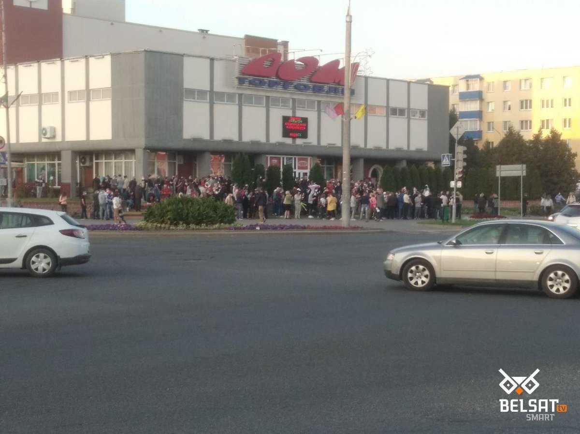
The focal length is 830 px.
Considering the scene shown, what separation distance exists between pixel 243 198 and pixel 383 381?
3454 centimetres

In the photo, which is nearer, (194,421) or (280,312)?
(194,421)

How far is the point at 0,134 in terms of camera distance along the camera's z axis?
2280 inches

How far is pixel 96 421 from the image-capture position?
6578 mm

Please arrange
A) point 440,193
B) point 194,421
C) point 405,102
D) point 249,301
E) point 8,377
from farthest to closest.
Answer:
point 405,102 > point 440,193 > point 249,301 > point 8,377 > point 194,421

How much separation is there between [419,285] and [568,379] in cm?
717

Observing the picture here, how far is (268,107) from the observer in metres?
58.2

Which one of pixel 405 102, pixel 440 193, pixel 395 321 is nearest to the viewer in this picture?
pixel 395 321

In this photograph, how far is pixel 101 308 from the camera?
12883mm

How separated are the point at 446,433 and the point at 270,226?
2668 centimetres

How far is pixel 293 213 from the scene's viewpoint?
45312mm

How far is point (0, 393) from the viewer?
294 inches

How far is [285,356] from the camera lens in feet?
29.8

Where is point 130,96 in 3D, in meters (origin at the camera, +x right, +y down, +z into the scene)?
(-9.92, -7.48, 51.81)

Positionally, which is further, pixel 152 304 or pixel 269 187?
pixel 269 187

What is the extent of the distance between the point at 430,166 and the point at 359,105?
307 inches

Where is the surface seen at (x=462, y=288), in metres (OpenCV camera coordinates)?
(3.26, 1.35, 15.72)

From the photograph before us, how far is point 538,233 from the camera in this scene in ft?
47.2

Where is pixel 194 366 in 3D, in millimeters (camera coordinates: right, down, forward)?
(-990, 1537, 8609)

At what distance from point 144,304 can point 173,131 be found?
40.6 m

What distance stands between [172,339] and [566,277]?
23.4ft

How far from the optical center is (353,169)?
211ft

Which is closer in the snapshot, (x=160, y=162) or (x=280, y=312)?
(x=280, y=312)
